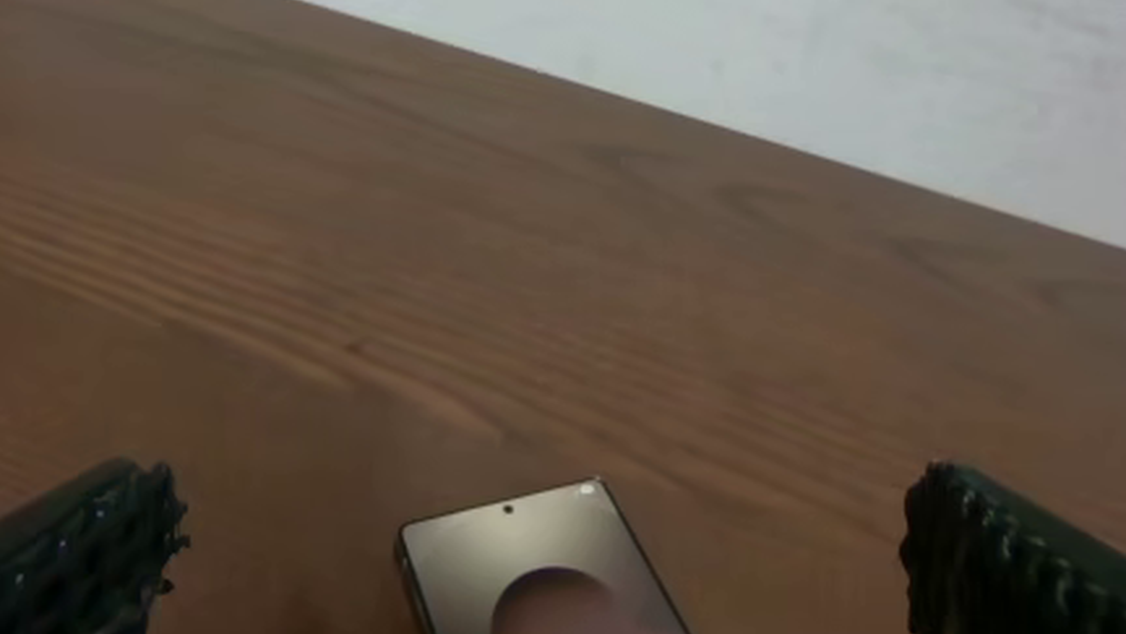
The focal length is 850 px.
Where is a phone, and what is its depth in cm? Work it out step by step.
Pixel: (540, 601)
Edge pixels: (422, 632), (656, 576)
Span in pixels = √((656 − 422)² + (632 − 576)²) = 241 px
Physical span ≈ 7.7 cm
Distance from the camera = focal length × physical span ÷ span in pixels = 850 × 7.7 ÷ 241 = 27.2 cm
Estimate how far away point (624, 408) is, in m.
0.352
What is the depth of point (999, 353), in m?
0.453
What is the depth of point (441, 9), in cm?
62.6
